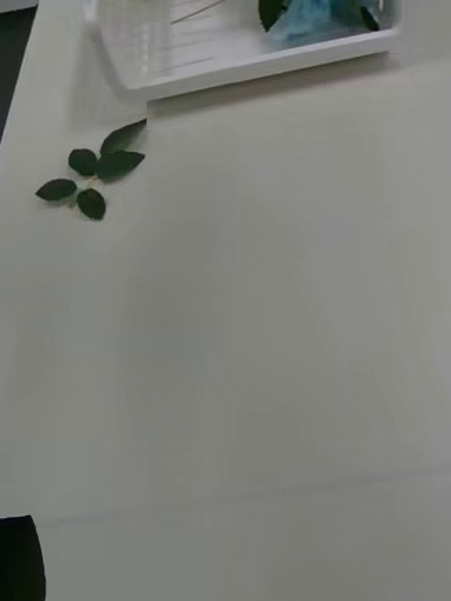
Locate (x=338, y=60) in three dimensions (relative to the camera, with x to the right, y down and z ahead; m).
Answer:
(0.137, -0.293, 0.637)

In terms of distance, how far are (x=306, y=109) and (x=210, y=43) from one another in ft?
0.615

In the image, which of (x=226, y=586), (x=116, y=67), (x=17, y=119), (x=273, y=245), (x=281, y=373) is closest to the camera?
(x=226, y=586)

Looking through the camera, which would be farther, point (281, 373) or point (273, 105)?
point (273, 105)

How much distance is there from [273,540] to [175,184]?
364 mm

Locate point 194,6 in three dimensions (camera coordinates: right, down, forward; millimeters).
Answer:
(-45, -421, 749)

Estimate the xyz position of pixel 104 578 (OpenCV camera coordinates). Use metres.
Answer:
(-0.083, 0.192, 0.391)

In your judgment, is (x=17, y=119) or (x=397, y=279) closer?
(x=397, y=279)

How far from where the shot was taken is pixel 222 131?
24.09 inches

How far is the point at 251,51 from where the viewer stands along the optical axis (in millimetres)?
665

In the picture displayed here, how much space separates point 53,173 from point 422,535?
523 millimetres

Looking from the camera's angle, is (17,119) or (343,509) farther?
(17,119)

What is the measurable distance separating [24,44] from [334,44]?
216.3cm

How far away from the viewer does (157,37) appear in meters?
0.724

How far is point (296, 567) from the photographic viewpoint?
0.367 meters

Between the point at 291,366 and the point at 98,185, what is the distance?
1.023 feet

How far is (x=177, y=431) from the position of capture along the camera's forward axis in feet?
1.429

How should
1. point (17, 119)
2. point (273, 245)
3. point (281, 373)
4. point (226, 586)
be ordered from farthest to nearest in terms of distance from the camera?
1. point (17, 119)
2. point (273, 245)
3. point (281, 373)
4. point (226, 586)

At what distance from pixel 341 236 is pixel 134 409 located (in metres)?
0.239

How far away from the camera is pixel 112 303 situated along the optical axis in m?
0.515

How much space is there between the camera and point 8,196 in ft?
2.063

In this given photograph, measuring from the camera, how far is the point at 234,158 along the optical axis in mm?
585

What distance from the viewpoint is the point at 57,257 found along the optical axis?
56.2 centimetres
